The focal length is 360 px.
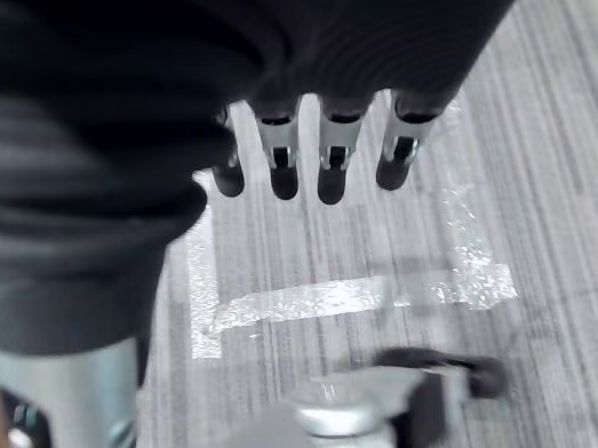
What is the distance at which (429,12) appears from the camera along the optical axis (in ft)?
0.204

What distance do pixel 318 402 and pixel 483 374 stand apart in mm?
398

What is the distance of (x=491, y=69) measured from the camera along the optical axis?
2.102 feet

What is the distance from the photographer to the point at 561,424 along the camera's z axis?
52.8cm

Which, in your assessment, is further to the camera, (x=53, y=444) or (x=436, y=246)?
(x=436, y=246)

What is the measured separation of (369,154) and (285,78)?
0.600 meters

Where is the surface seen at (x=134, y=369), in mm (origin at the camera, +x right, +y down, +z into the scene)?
(-32, 28, 68)

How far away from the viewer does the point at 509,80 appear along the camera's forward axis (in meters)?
0.631

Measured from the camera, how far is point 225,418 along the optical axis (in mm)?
628

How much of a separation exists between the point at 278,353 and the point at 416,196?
363 millimetres

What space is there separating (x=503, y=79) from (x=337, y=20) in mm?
698

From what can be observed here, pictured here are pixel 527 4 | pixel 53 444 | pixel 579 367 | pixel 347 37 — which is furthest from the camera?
pixel 527 4

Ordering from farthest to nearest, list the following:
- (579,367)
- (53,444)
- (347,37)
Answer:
(579,367) → (53,444) → (347,37)

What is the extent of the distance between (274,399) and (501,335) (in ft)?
1.240

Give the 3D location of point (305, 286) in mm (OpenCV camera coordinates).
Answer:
(12, 111, 637)

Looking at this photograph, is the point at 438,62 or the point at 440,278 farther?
the point at 440,278

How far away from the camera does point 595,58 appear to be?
0.612 meters

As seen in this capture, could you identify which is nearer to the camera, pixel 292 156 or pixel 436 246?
pixel 292 156

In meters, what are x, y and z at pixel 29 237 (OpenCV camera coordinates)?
(-0.037, 0.002, 0.048)

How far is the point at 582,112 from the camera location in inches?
23.60

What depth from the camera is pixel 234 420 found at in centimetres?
62.3

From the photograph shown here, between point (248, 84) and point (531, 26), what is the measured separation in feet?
2.531

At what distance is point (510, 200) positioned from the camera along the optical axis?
23.41 inches
